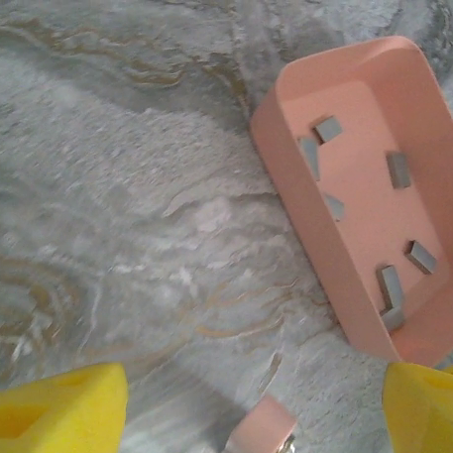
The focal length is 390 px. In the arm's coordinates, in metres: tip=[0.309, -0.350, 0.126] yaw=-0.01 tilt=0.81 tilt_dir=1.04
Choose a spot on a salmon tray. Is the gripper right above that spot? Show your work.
Salmon tray: at (304, 228)
Spot straight below the gripper: (151, 357)
Offset right in the picture ≈ 0.080 m
Offset up in the picture ≈ 0.070 m
Picture right, in the arm's axes = (cos(yaw), sin(yaw)) = (cos(-0.01), sin(-0.01)) = (1.000, -0.010)
Picture up, in the arm's axes = (-sin(yaw), cos(yaw)) = (0.010, 1.000)
Move = offset right × picture right + offset up × picture up = 0.080 × (1.000, -0.010) + 0.070 × (0.010, 1.000) = (0.081, 0.069) m
New position = tip + move = (0.309, -0.350) + (0.081, 0.069) = (0.390, -0.281) m
Length of the move = √(0.081² + 0.069²) = 0.106 m
Lined up (within 0.02 m)? 0.106 ≥ 0.02, so no
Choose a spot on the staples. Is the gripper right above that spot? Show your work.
Staples: at (397, 169)
Spot straight below the gripper: (151, 357)
Offset right in the picture ≈ 0.167 m
Offset up in the picture ≈ 0.125 m
Picture right, in the arm's axes = (cos(yaw), sin(yaw)) = (cos(-0.01), sin(-0.01)) = (1.000, -0.010)
Picture up, in the arm's axes = (-sin(yaw), cos(yaw)) = (0.010, 1.000)
Move = offset right × picture right + offset up × picture up = 0.167 × (1.000, -0.010) + 0.125 × (0.010, 1.000) = (0.168, 0.123) m
New position = tip + move = (0.309, -0.350) + (0.168, 0.123) = (0.477, -0.227) m
Length of the move = √(0.168² + 0.123²) = 0.208 m
Lined up (within 0.02 m)? 0.208 ≥ 0.02, so no
